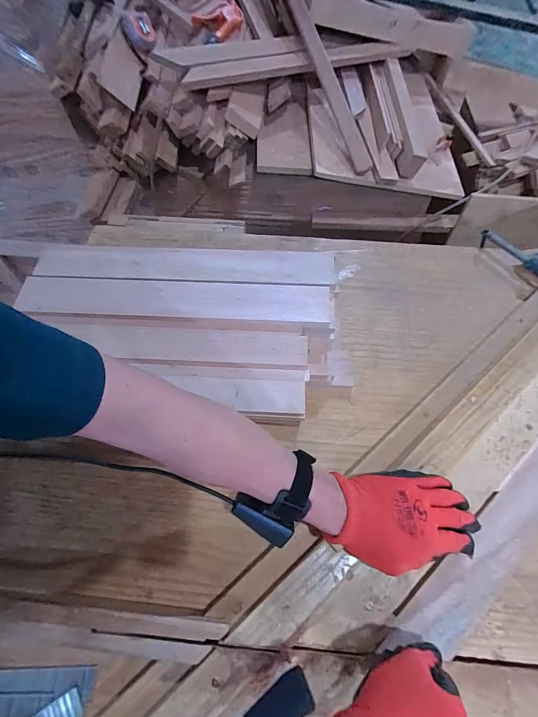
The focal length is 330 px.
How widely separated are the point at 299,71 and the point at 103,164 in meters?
0.58

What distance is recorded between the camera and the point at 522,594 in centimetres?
37.6

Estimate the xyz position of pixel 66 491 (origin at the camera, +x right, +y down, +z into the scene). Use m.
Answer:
(-0.267, 0.175, 0.430)

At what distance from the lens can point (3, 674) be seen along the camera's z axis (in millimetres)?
348

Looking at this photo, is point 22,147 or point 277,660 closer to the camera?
point 277,660

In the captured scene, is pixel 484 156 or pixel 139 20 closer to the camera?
pixel 139 20

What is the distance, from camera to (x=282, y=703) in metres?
0.26

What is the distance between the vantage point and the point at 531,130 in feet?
3.41

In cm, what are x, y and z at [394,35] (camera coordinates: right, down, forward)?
(36.0, -92.6, 93.3)

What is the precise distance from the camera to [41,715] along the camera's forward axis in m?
0.33

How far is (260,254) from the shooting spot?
493 millimetres

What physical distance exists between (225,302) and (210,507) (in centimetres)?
27.7

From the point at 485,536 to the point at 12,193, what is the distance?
1417 millimetres

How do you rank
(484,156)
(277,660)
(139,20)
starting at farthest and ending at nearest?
(484,156)
(139,20)
(277,660)

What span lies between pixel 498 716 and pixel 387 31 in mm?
1429

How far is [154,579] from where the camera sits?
38.7cm

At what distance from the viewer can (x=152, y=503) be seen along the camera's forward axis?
1.387 ft

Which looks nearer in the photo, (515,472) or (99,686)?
(99,686)

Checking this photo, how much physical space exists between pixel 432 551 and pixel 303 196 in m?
0.91

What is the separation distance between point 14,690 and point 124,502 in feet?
0.65

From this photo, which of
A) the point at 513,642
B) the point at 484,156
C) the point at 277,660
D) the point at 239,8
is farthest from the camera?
the point at 484,156

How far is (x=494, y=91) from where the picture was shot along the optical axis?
1.09 meters

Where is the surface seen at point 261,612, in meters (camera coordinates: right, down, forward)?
(-0.008, 0.264, 0.339)
